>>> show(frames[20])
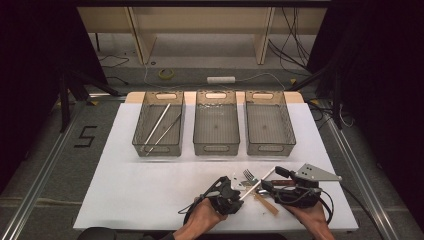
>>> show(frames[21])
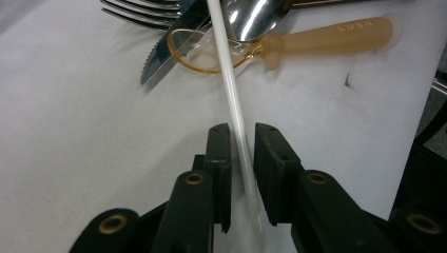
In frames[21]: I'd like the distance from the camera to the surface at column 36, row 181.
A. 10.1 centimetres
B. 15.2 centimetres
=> A
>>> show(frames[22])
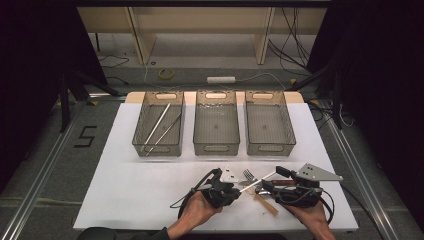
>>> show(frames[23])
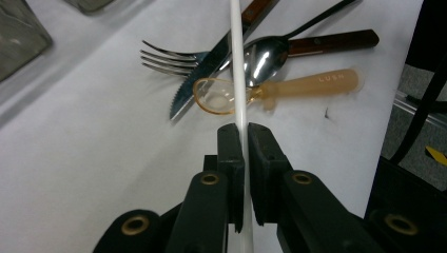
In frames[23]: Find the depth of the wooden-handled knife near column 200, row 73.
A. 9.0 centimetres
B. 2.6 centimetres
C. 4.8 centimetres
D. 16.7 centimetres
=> D
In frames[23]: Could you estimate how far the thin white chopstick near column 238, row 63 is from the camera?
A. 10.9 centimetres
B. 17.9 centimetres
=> A
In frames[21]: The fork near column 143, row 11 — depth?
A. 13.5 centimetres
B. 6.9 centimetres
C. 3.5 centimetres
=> A
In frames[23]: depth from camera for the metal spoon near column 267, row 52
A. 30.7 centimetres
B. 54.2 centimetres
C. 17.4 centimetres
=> C
